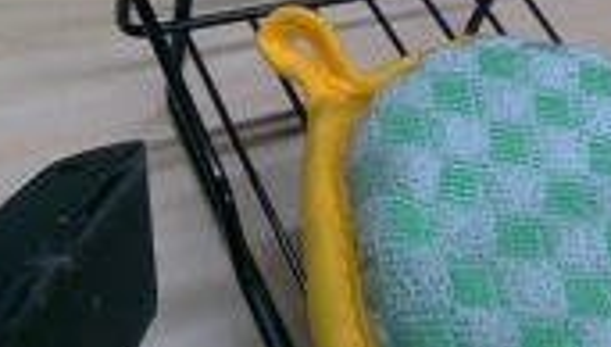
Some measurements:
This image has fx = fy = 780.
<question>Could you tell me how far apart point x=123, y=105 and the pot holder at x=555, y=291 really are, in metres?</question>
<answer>0.133 metres.</answer>
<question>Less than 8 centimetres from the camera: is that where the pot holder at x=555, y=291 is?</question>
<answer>No.</answer>
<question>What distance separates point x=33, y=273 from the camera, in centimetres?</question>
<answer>7.2 centimetres.</answer>
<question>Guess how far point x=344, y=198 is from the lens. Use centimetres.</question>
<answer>15.5 centimetres.</answer>
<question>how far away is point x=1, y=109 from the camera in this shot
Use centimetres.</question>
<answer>21.3 centimetres.</answer>
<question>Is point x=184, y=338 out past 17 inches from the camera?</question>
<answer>No.</answer>
